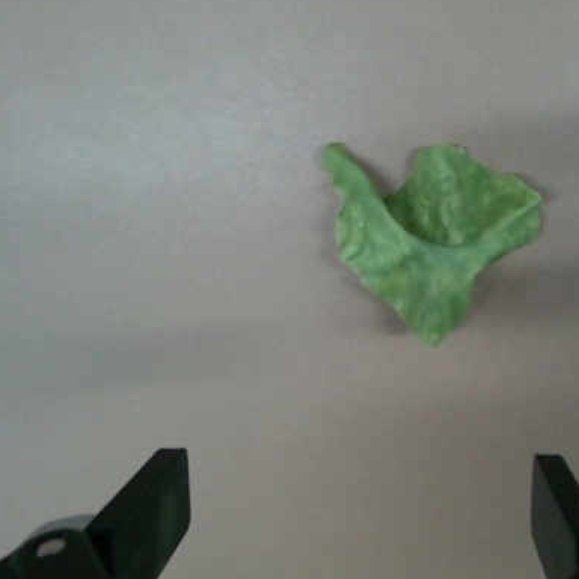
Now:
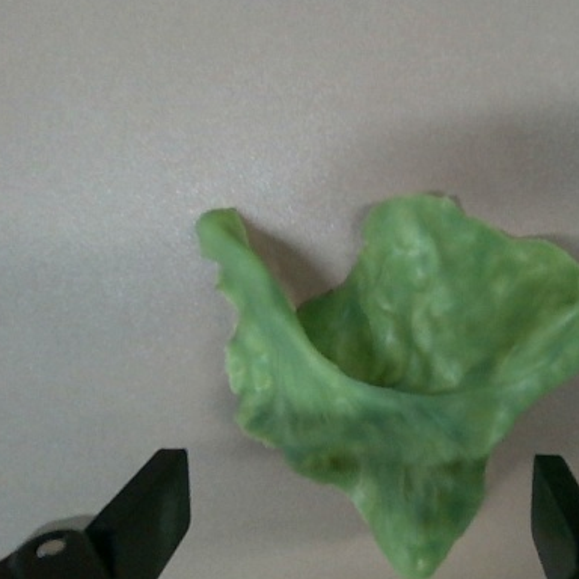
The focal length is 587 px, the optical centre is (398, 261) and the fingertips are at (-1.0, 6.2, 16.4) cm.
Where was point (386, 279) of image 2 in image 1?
[427, 188]
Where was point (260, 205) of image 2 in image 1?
[356, 143]
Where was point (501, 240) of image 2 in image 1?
[488, 173]
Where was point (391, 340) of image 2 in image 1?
[426, 221]
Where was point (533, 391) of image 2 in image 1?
[498, 248]
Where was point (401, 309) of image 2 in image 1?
[434, 204]
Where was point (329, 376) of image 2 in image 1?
[398, 231]
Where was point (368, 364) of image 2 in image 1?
[414, 231]
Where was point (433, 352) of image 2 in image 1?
[449, 226]
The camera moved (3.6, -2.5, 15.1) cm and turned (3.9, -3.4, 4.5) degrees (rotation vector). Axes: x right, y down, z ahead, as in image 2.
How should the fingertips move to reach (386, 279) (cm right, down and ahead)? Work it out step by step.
In image 1: (427, 188)
Lens distortion: small
Corrected for the turn = (427, 188) rotated by (-3.9, 3.4, -4.5) degrees = (457, 225)
Disparity in x = 457 − 386 = 71 px
Pixels from centre = 457 − 398 = 59 px
Depth = (focal length × move right − pixels from centre × move ahead) ÷ disparity = (587 × 3.6 − 59 × 15.1) ÷ 71 = (2113.2 − 890.9) ÷ 71 = 1222.3 ÷ 71 = 17.2 cm
Right of the camera = (x − centre x) × depth ÷ focal length = (386 − 398) × 17.2 ÷ 587 = -0.4 cm
Down from the camera = (y − centre y) × depth ÷ focal length = (279 − 261) × 17.2 ÷ 587 = 0.5 cm
From the fingertips = (right, down, depth) − fingertips = (-0.4, 0.5, 17.2) − (-1.0, 6.2, 16.4) = (0.6, -5.7, 0.8) cm
Is that point where the fingertips would close? no
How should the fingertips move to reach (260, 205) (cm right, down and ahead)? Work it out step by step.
In image 1: (356, 143)
Lens distortion: small
Corrected for the turn = (356, 143) rotated by (-3.9, 3.4, -4.5) degrees = (384, 187)
Disparity in x = 384 − 260 = 124 px
Pixels from centre = 384 − 398 = -14 px
Depth = (focal length × move right − pixels from centre × move ahead) ÷ disparity = (587 × 3.6 − (-14) × 15.1) ÷ 124 = (2113.2 − (-211.4)) ÷ 124 = 2324.6 ÷ 124 = 18.7 cm
Right of the camera = (x − centre x) × depth ÷ focal length = (260 − 398) × 18.7 ÷ 587 = -4.4 cm
Down from the camera = (y − centre y) × depth ÷ focal length = (205 − 261) × 18.7 ÷ 587 = -1.8 cm
From the fingertips = (right, down, depth) − fingertips = (-4.4, -1.8, 18.7) − (-1.0, 6.2, 16.4) = (-3.4, -8.0, 2.3) cm
Is that point where the fingertips would close? no
